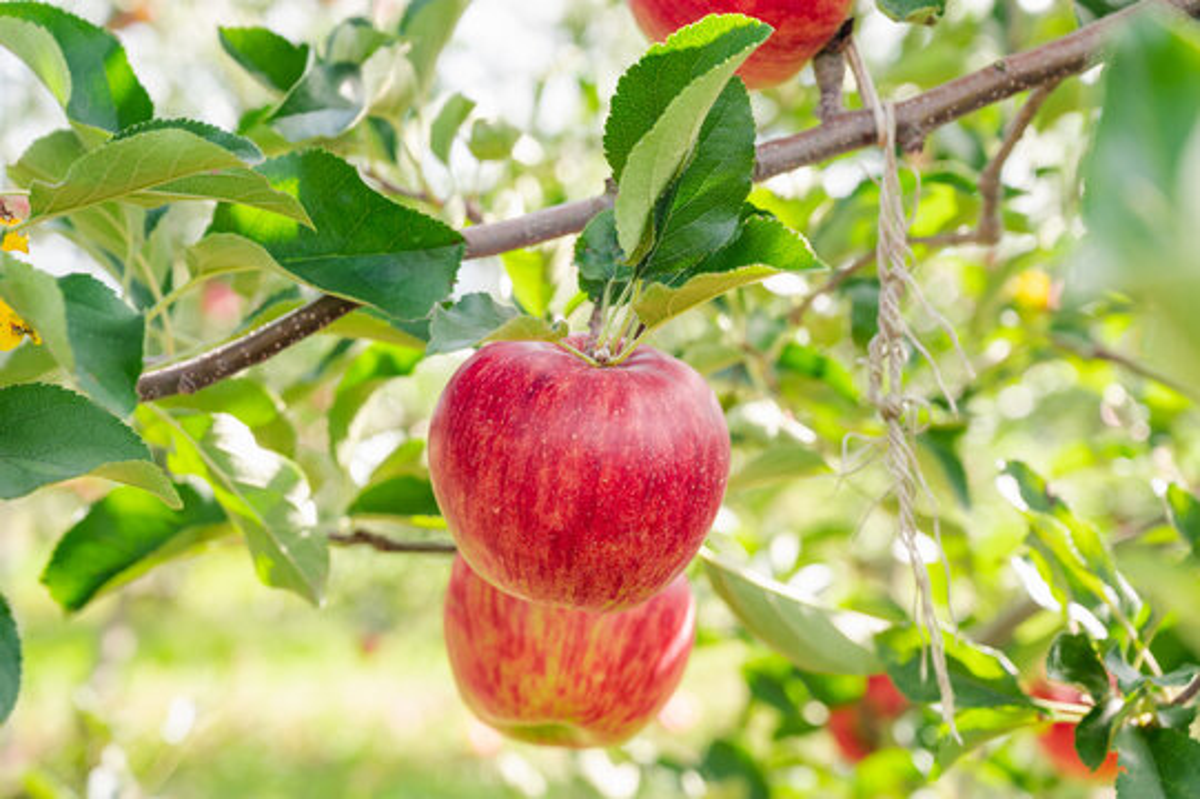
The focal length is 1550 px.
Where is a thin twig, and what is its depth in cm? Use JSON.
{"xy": [954, 238], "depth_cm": 56.1}
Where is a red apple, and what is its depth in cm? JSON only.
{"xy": [577, 471], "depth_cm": 38.0}
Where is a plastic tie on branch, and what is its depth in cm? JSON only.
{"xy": [892, 376], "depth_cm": 42.0}
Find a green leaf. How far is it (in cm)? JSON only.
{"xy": [351, 238], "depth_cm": 40.4}
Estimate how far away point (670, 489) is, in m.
0.385
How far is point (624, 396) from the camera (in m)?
0.383
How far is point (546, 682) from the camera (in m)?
0.504
